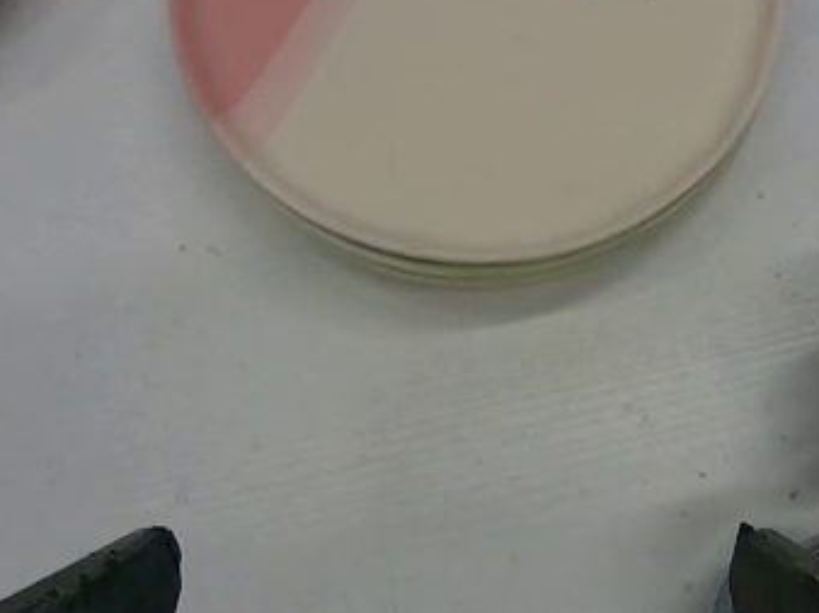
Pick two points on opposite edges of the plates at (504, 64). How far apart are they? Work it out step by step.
Physical size ≈ 19.6 cm
Edge pixels: (182, 64), (771, 64)
Size in the image = 771 - 182 = 589 px
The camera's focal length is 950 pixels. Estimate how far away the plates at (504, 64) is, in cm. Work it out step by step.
Depth = focal length × physical size / size in the image = 950 × 19.6 / 589 = 31.6 cm
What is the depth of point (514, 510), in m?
0.335
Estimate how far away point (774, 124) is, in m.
0.353
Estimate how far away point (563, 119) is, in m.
0.313
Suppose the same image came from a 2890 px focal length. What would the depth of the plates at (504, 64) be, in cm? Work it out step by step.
Depth = focal length × physical size / size in the image = 2890 × 19.6 / 589 = 96.2 cm
